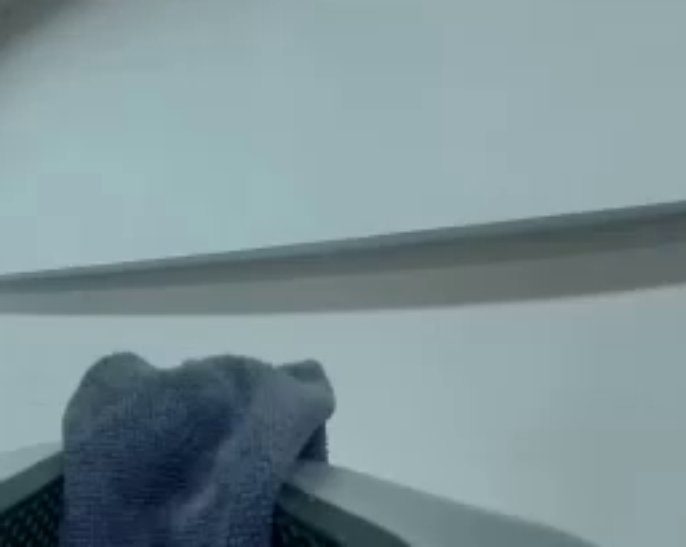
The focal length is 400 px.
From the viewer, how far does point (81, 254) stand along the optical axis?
1127mm

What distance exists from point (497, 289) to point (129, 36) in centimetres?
151.7

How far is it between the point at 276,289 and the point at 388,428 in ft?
1.571

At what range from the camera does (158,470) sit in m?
0.078

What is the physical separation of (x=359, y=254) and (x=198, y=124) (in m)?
0.611

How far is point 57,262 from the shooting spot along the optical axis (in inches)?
44.80

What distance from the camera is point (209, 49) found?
1.172m

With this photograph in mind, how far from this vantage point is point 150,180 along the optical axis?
1.125 meters

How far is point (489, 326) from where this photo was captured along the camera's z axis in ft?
3.535

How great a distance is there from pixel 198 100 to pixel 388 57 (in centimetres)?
57.4

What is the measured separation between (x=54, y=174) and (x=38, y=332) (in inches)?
26.16

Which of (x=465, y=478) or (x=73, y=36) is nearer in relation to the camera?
(x=465, y=478)

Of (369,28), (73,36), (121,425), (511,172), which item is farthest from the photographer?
(73,36)

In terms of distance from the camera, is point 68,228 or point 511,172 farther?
point 68,228

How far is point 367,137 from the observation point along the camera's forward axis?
1036 mm

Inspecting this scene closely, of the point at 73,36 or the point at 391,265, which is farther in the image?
the point at 73,36

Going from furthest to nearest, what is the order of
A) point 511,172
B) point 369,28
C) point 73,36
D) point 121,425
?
point 73,36, point 369,28, point 511,172, point 121,425

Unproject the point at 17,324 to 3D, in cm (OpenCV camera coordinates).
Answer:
(-133.7, 24.7, 132.0)

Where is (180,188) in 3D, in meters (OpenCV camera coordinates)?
(-0.461, -0.254, 1.102)

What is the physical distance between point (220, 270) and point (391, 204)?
1.801ft

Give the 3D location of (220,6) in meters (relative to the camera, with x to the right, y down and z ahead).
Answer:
(-0.350, -0.925, 1.197)

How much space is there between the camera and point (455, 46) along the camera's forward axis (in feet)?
3.406

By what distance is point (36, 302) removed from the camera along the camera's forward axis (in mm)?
1319
